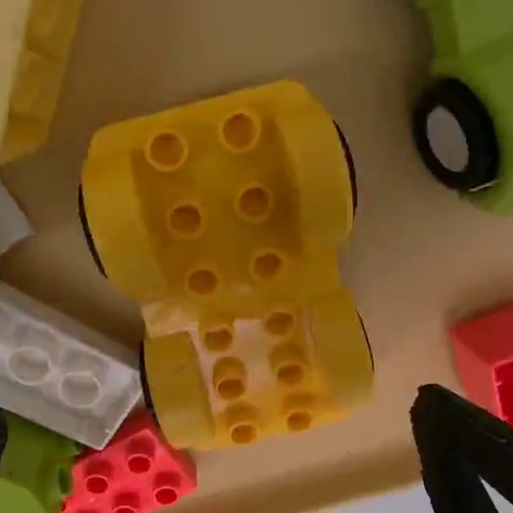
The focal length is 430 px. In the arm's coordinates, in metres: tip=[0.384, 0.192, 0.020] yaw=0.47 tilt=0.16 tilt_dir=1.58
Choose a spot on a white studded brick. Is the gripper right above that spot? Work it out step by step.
White studded brick: at (26, 361)
Where the gripper would land: (205, 370)
Offset right in the image ≈ -0.050 m
Offset up in the image ≈ -0.003 m
Image right, in the arm's axes = (cos(yaw), sin(yaw)) = (cos(0.47), sin(0.47)) = (0.892, 0.453)
Image up, in the arm's axes = (-sin(yaw), cos(yaw)) = (-0.453, 0.892)
Move = offset right * image right + offset up * image up = -0.050 * (0.892, 0.453) + (-0.003) * (-0.453, 0.892) = (-0.043, -0.025) m
Goal = tip + move = (0.384, 0.192) + (-0.043, -0.025) = (0.341, 0.167) m
Length of the move = sqrt((-0.043)^2 + (-0.025)^2) = 0.050 m
Lined up (within 0.02 m)? 0.050 >= 0.02, so no
